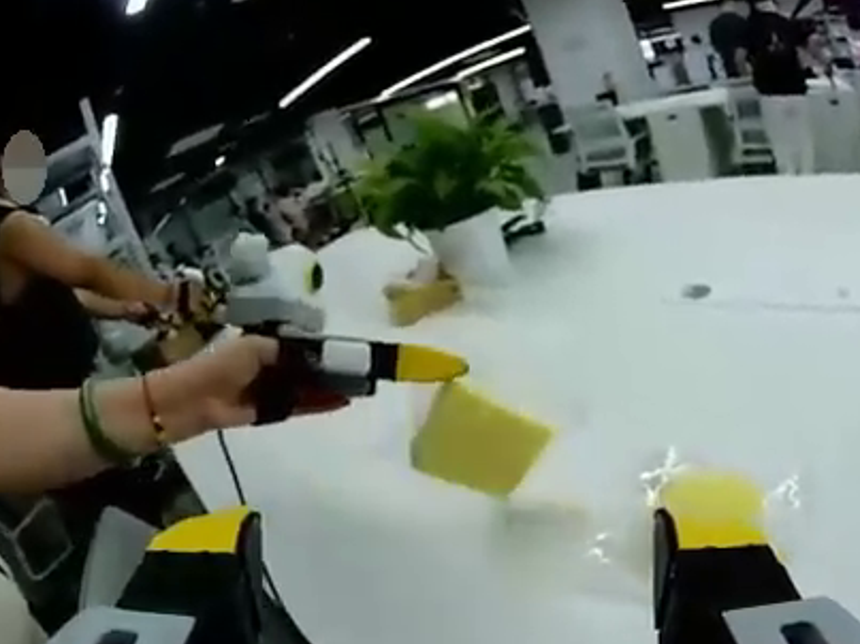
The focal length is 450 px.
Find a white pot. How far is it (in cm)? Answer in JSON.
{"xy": [474, 252], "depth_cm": 82.8}
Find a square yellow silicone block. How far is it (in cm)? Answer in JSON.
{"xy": [479, 444], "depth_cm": 30.3}
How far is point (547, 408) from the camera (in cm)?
47.0
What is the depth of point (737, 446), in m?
0.319
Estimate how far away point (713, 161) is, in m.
2.650
